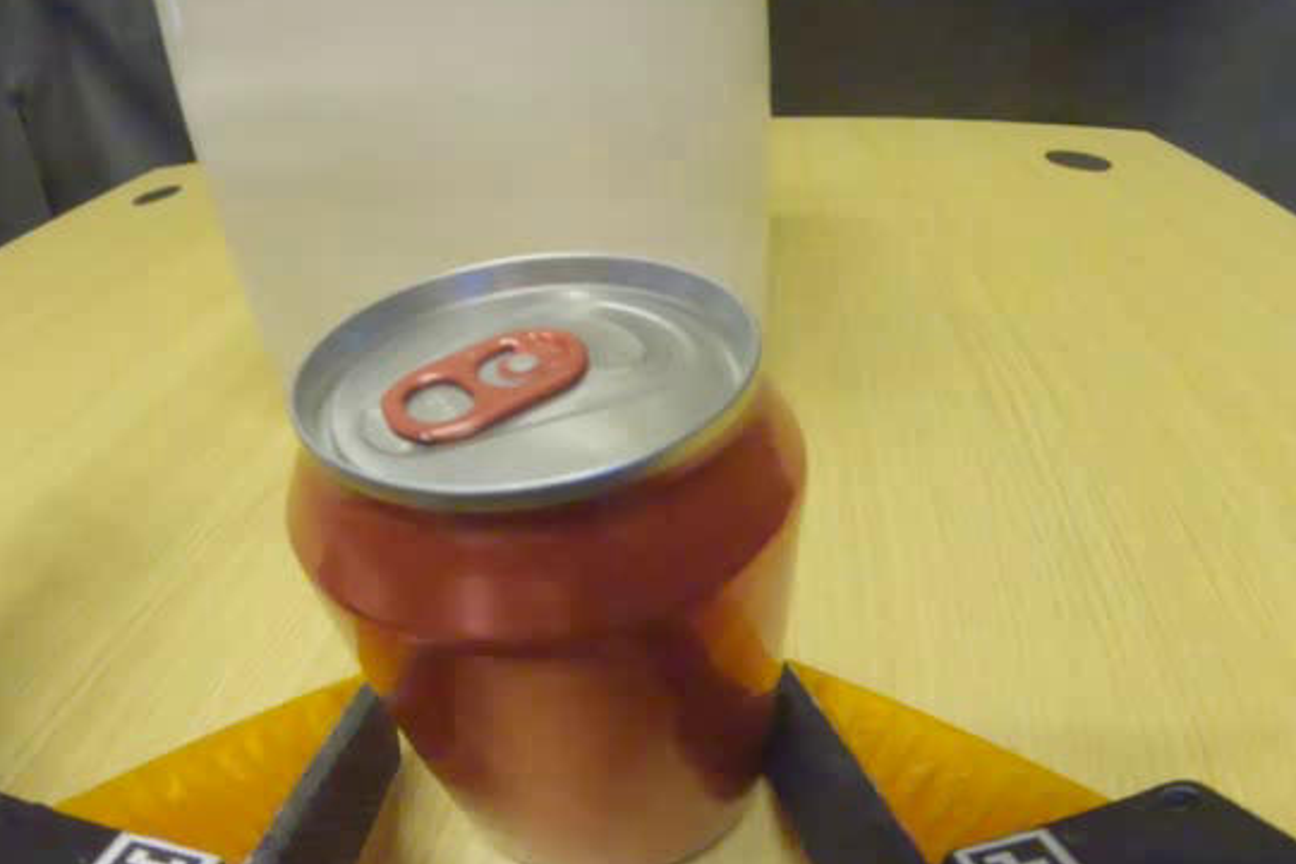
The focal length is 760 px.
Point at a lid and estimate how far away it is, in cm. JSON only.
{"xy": [542, 372], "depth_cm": 8.9}
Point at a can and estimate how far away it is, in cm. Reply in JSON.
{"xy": [542, 508], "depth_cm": 7.7}
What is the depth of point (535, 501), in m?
0.075
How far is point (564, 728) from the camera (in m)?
0.086
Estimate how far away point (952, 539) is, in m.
0.186
